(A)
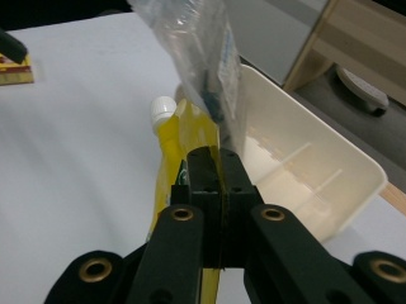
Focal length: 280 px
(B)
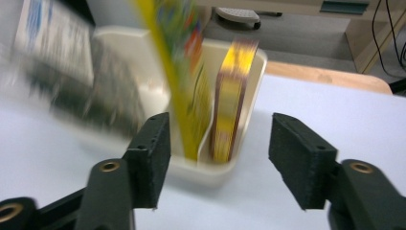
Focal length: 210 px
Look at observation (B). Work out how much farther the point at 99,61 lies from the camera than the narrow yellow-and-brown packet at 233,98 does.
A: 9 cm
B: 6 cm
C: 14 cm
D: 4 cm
B
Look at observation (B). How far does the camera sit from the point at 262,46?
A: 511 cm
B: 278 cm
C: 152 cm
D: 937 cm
C
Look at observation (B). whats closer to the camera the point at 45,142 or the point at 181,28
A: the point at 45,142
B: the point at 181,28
B
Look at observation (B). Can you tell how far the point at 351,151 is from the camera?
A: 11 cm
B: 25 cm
B
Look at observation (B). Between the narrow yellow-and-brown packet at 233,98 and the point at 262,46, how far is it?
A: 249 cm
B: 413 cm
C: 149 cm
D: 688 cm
C
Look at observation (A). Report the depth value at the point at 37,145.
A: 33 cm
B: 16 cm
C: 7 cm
A
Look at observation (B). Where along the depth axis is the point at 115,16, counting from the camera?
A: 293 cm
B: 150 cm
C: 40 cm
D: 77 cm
B
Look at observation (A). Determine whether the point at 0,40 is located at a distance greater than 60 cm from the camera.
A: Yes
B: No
B
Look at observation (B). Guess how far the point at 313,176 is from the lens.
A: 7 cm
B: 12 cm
A
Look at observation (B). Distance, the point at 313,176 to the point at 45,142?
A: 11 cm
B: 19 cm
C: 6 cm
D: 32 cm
D
